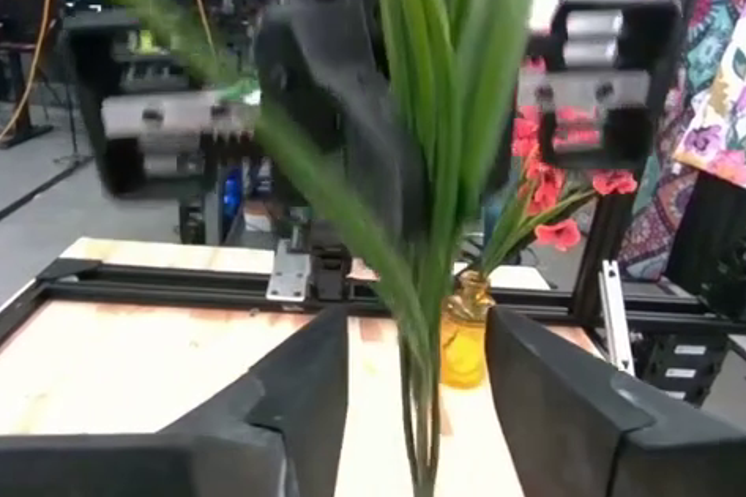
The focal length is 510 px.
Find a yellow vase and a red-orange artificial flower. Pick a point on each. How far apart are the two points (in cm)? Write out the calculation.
Yellow vase: pixel (469, 303), depth: about 55.8 cm
Red-orange artificial flower: pixel (557, 235), depth: about 45.3 cm
Offset in the image plane: about 9.3 cm
Depth offset = 55.8 - 45.3 = 10.5 cm
Straight-line distance = sqrt(offset in the image plane^2 + depth offset^2) = sqrt(9.3^2 + 10.5^2) = 14.0 cm
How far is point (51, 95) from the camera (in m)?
4.208
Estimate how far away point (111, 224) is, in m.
2.872
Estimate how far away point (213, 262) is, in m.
0.781
